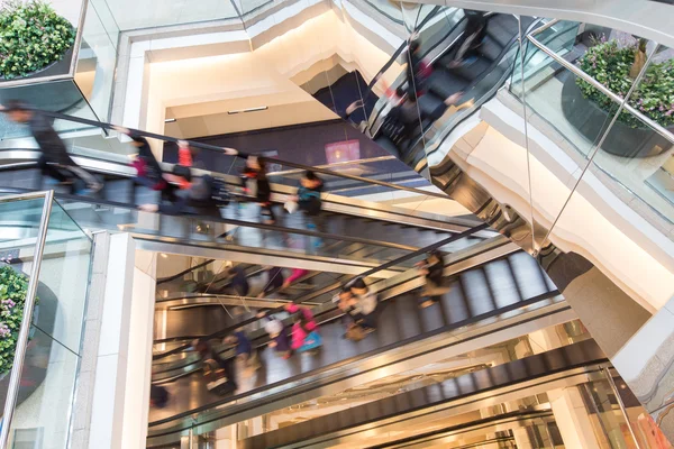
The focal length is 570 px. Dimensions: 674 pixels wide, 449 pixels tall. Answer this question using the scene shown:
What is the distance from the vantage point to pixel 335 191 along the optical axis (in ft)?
27.5

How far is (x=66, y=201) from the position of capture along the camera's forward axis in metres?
6.49

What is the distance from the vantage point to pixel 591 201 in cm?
186

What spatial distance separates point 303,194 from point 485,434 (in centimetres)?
630

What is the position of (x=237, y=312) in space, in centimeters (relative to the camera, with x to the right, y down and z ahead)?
(-184, 163, 1057)

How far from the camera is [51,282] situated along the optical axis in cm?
477

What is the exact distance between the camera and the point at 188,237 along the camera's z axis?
737cm

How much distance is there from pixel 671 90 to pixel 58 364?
15.7 ft

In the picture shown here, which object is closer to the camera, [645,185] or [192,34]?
[645,185]

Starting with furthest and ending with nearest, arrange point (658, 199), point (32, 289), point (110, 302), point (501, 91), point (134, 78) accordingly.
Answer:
point (134, 78), point (110, 302), point (32, 289), point (501, 91), point (658, 199)

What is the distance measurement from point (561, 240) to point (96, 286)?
4.92 meters

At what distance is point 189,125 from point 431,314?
9.13m

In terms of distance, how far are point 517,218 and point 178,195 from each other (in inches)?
221

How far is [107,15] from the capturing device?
30.5ft

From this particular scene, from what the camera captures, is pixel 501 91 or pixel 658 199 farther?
pixel 501 91

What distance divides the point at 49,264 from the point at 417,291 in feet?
13.2

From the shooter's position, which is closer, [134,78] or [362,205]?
[362,205]

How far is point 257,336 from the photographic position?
7629 millimetres

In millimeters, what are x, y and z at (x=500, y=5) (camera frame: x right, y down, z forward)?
(552, -742, 1928)

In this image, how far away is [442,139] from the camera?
3.31 meters

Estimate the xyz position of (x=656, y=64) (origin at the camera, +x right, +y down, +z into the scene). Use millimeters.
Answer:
(804, -403, 1437)

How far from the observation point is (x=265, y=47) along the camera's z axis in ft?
28.6

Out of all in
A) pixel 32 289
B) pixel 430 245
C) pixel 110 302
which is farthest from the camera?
pixel 430 245
